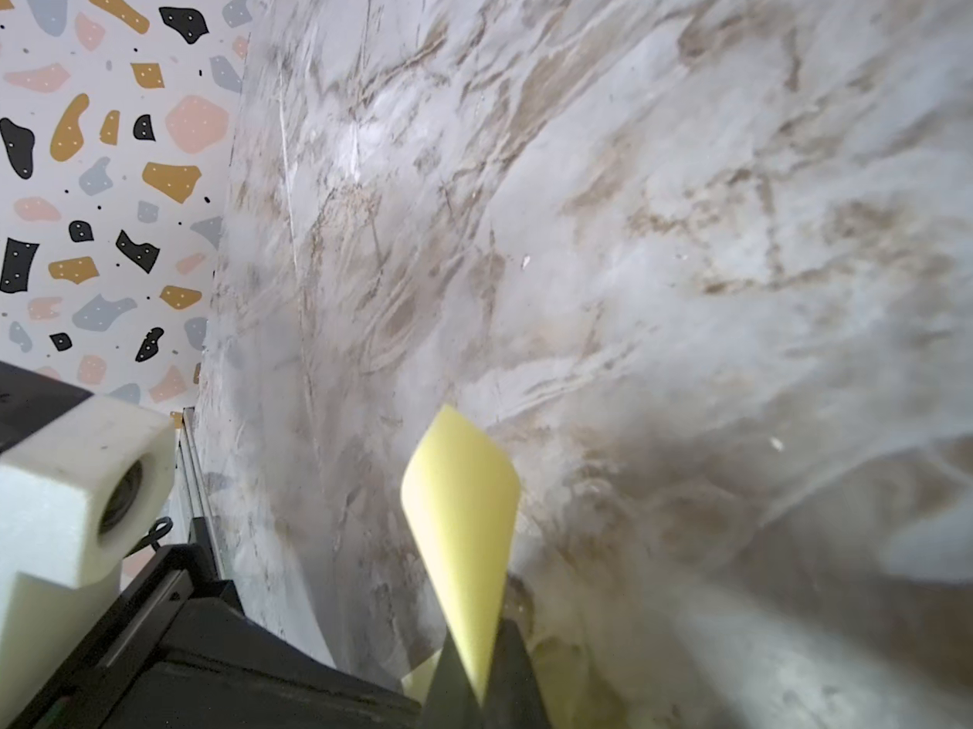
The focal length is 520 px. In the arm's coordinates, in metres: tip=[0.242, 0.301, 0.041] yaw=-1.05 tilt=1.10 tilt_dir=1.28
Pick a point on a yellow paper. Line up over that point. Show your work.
Yellow paper: at (452, 524)
Going straight down, the gripper lands at: (594, 626)
Error right in the image ≈ -0.002 m
Error up in the image ≈ 0.021 m
Image right, in the arm's axes = (cos(yaw), sin(yaw)) = (cos(-1.05), sin(-1.05)) = (0.498, -0.867)
Image up, in the arm's axes = (-sin(yaw), cos(yaw)) = (0.867, 0.498)
Move = error right · image right + error up · image up = -0.002 · (0.498, -0.867) + 0.021 · (0.867, 0.498) = (0.017, 0.012) m
Goal = tip + move = (0.242, 0.301) + (0.017, 0.012) = (0.259, 0.313) m
Distance to move = √(0.017² + 0.012²) = 0.021 m
Already lined up (within 0.02 m)? 0.021 ≥ 0.02, so no
